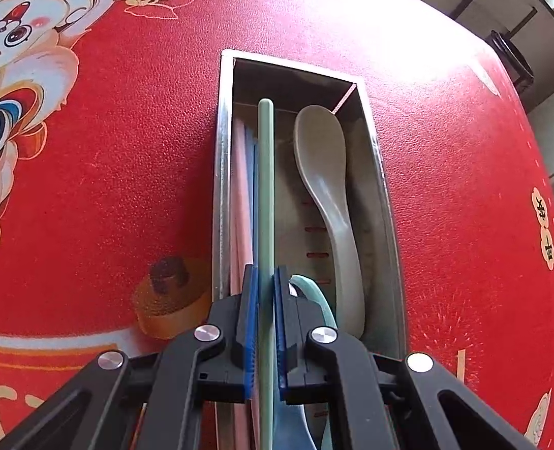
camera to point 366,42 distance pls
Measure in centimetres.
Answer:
Roughly 28.1 centimetres from the viewpoint.
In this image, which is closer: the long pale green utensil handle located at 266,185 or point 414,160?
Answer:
The long pale green utensil handle located at 266,185, by the look of it.
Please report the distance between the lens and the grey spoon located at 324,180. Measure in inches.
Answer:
Depth: 7.4 inches.
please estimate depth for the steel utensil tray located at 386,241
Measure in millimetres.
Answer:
159 millimetres, roughly.
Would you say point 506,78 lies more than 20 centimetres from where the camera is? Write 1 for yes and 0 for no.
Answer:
1
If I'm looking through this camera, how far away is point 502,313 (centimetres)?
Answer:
22.9 centimetres, roughly.
